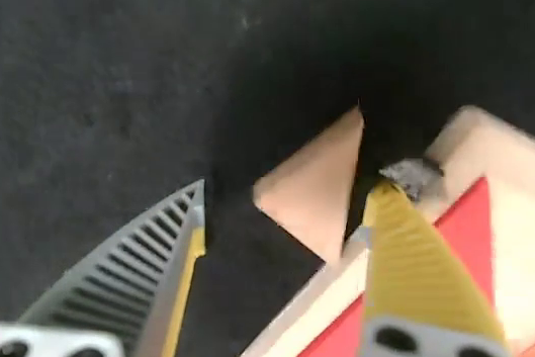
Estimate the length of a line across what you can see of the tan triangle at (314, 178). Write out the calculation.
True span ≈ 2.0 cm
Opposite edges: (270, 171), (352, 185)
Span in pixels = √((352 - 270)² + (185 - 171)²) = 83 px
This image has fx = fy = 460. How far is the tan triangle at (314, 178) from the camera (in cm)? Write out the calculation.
Depth = focal length × true span / span in pixels = 460 × 2.0 / 83 = 11.1 cm
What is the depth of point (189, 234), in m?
0.106
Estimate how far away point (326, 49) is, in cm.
9.9
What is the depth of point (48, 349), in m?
0.069
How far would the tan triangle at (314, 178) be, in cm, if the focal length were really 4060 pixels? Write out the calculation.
Depth = focal length × true span / span in pixels = 4060 × 2.0 / 83 = 97.8 cm
